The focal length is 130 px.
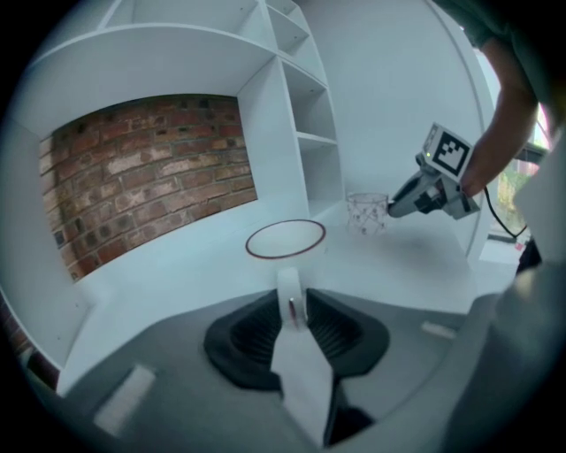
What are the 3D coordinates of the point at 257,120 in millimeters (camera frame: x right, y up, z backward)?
(-96, 326, -352)

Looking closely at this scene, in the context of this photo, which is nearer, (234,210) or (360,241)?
(360,241)

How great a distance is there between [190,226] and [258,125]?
0.376 metres

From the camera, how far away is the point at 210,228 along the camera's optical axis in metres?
0.387

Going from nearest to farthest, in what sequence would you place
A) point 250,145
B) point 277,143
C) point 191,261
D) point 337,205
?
point 191,261, point 277,143, point 250,145, point 337,205

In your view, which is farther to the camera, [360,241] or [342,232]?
[342,232]

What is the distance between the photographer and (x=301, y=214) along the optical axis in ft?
1.279

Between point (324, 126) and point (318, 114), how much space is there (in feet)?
0.199

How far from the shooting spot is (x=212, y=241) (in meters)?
0.393

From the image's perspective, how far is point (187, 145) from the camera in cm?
35.7

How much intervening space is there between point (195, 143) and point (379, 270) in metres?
0.625

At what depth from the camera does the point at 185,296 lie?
18.4 cm

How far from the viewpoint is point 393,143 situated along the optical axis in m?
0.527

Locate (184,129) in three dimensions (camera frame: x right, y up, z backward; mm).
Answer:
(-361, 331, -336)

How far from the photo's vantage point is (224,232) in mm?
420

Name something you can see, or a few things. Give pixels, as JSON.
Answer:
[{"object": "clear patterned cup", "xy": [366, 212]}, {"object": "white cup", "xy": [286, 241]}]

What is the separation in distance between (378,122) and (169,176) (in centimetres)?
97.3

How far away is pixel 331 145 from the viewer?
0.481 m
